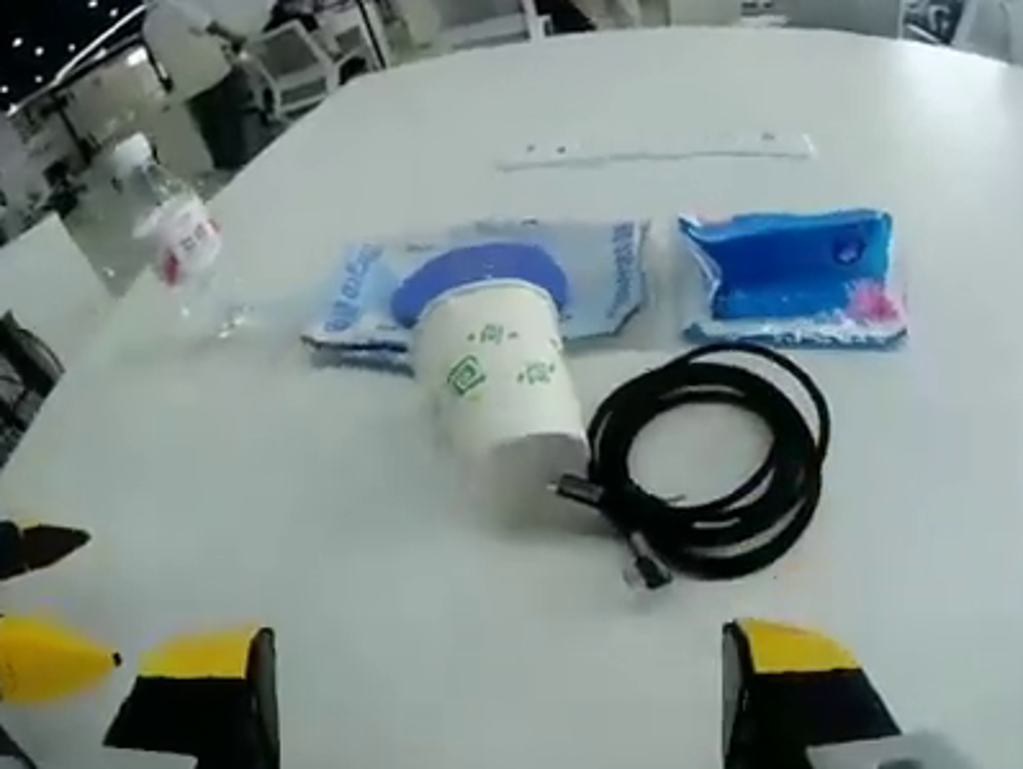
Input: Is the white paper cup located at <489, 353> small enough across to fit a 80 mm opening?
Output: Yes
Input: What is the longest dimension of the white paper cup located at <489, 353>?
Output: 102 mm
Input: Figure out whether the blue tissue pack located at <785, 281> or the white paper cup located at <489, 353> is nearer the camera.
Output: The white paper cup
